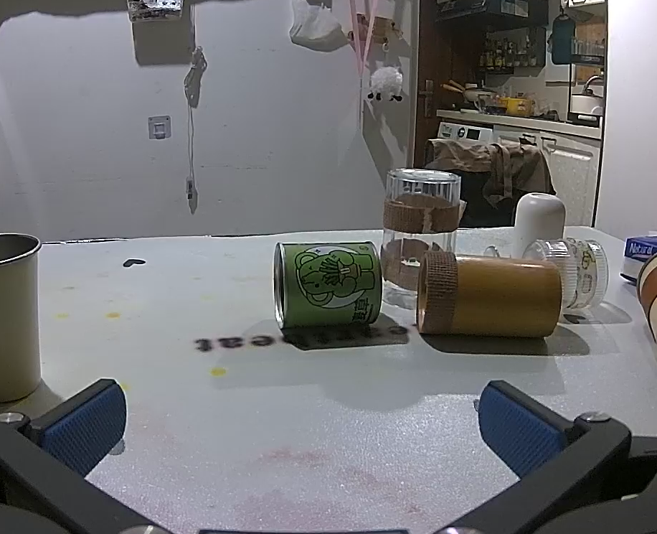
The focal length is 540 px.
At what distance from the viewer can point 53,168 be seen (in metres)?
1.17

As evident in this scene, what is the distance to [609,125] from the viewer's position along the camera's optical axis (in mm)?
1900

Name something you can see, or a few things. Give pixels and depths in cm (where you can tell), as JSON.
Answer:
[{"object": "white table", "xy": [304, 425], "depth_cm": 32.0}, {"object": "clear plastic cup", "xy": [577, 271]}, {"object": "green printed cup", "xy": [329, 286], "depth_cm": 42.6}, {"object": "white cup", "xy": [541, 225], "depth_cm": 56.3}, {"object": "bamboo-brown cup", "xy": [490, 294], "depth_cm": 41.9}]

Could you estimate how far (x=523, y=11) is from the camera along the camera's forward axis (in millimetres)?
2724

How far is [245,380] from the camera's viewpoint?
369 mm

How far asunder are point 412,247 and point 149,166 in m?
0.93

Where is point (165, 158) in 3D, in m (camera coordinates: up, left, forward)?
(0.260, 0.392, 1.237)

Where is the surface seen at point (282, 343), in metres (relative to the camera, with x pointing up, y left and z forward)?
(-0.062, 0.037, 0.429)

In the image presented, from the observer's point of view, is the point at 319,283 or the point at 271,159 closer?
the point at 319,283

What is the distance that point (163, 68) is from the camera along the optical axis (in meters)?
1.17

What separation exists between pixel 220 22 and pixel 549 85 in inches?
91.98

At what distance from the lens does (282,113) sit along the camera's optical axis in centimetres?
127.4

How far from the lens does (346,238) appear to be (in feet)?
2.41

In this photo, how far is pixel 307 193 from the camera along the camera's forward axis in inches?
53.05

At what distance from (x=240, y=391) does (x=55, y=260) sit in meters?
0.38

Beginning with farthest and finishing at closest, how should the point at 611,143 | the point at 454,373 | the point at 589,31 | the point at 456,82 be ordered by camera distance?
the point at 456,82 → the point at 589,31 → the point at 611,143 → the point at 454,373

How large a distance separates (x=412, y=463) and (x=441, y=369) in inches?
4.67

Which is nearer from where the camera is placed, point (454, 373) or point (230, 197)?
point (454, 373)
